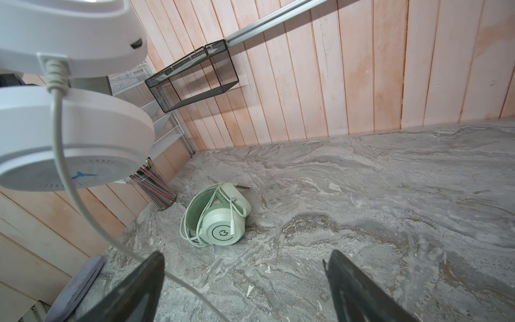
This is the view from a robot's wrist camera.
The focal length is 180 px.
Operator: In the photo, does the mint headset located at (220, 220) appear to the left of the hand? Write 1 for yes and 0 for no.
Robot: 1
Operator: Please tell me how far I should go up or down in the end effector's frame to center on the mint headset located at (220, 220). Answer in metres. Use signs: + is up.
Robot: -0.198
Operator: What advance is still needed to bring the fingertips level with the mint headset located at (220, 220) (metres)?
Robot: 0.226
